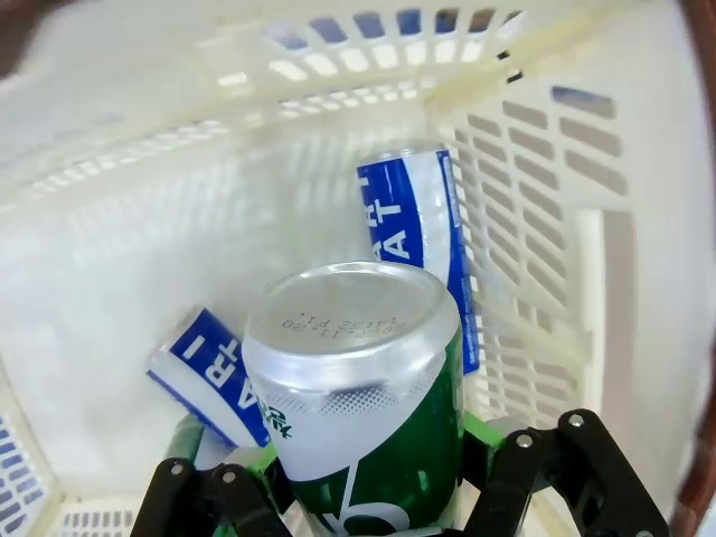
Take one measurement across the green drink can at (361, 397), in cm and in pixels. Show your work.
Physical span ~ 4.9 cm
Endpoints: (258, 400), (457, 396)
Span in the image = sqrt((457 - 258)**2 + (400 - 396)**2) = 199 px
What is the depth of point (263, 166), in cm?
23.0
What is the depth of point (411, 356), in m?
0.08
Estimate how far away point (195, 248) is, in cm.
23.4
